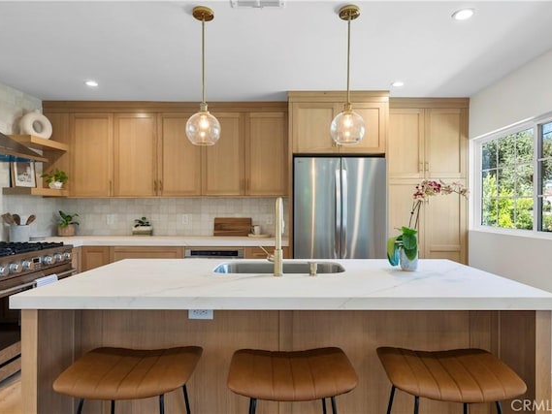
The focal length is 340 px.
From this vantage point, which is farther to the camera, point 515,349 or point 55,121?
point 55,121

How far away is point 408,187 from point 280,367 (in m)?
2.80

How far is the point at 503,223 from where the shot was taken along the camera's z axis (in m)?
3.13

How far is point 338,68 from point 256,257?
191cm

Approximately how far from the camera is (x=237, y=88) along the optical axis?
3.32 metres

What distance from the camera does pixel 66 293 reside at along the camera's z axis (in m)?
1.34

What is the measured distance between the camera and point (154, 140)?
12.4 feet

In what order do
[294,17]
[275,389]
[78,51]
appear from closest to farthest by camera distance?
[275,389] < [294,17] < [78,51]

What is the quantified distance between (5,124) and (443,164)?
437 centimetres

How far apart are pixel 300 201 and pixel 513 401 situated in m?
2.15

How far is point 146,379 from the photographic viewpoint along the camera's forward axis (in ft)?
4.02

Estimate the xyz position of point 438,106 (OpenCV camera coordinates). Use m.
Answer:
(1.71, -1.06, 3.54)

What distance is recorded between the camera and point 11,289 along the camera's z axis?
7.98ft

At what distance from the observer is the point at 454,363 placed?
131cm

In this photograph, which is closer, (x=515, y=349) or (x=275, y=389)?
(x=275, y=389)

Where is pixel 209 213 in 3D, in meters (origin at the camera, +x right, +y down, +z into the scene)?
(-0.79, 0.08, 4.06)

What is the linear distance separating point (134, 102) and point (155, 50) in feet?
4.55

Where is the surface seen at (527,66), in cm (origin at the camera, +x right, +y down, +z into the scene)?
(199, -111, 264)

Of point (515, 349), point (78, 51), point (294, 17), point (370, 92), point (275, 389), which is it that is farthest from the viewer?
point (370, 92)

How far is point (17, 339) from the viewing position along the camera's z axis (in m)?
2.53

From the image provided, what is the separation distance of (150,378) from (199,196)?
270 cm

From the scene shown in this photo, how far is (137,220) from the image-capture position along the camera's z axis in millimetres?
4047

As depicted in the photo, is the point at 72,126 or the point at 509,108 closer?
the point at 509,108
